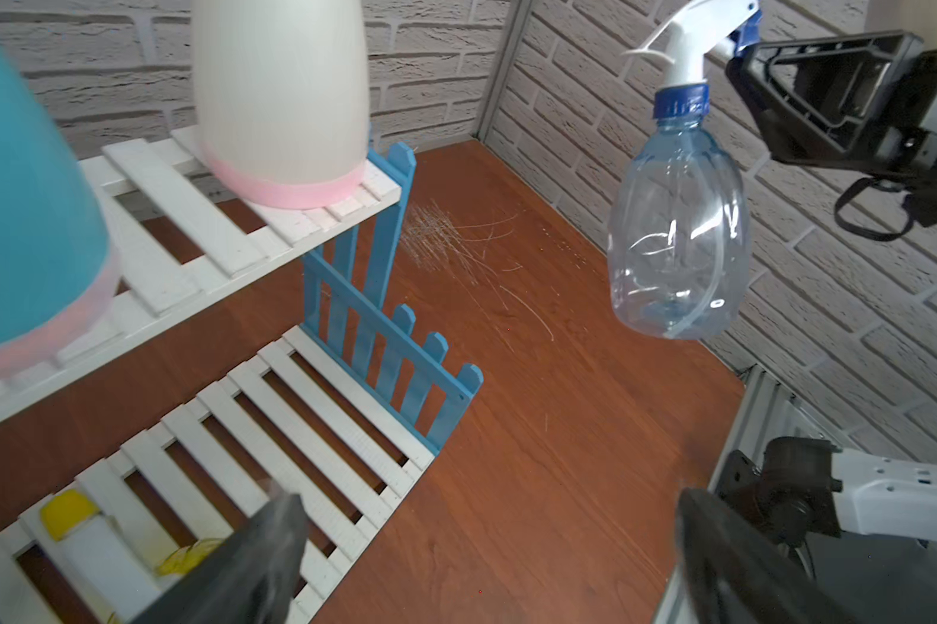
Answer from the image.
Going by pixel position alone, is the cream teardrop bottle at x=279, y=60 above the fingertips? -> Yes
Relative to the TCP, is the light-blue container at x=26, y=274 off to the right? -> No
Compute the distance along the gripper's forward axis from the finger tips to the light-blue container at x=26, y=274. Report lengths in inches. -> 1.7 inches
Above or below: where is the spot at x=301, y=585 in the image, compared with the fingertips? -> Below
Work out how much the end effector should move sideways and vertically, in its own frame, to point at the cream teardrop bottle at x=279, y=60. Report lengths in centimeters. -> 9.2 centimeters to the left, 9.0 centimeters up
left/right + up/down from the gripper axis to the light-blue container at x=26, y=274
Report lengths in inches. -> 5.5 inches to the left, 1.4 inches up
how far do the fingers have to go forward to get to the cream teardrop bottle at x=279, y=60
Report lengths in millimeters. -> 131 millimeters
